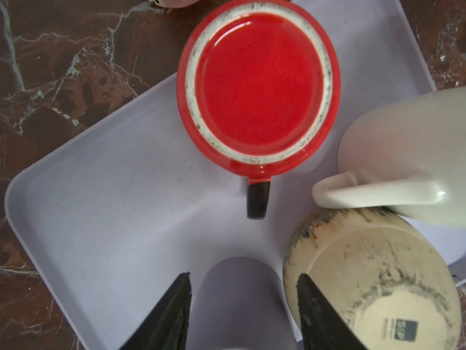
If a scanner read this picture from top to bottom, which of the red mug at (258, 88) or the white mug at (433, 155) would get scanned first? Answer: the red mug
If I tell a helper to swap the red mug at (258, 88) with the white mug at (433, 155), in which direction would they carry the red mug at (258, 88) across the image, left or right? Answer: right
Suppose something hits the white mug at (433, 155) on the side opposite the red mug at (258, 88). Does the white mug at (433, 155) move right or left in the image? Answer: left
